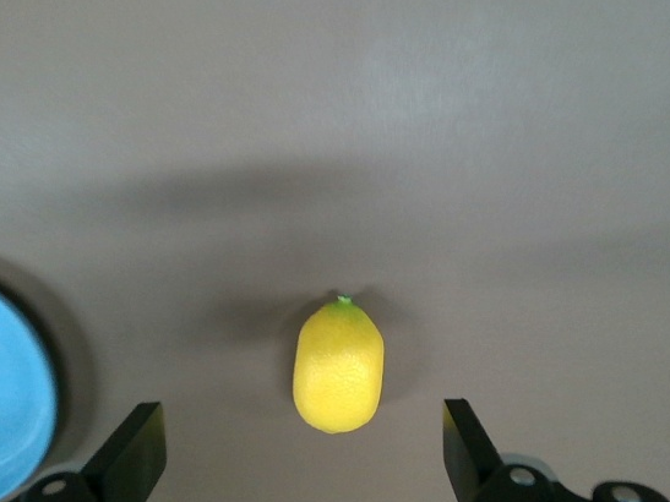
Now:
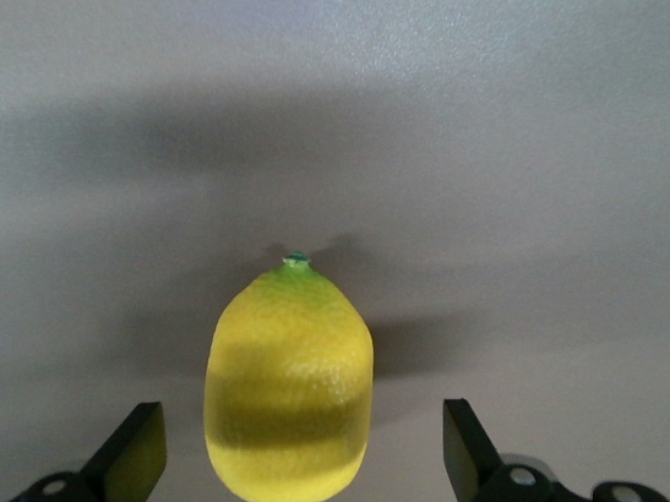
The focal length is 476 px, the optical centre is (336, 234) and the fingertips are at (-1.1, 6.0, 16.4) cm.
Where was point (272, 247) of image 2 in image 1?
[331, 291]
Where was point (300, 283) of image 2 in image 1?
[347, 309]
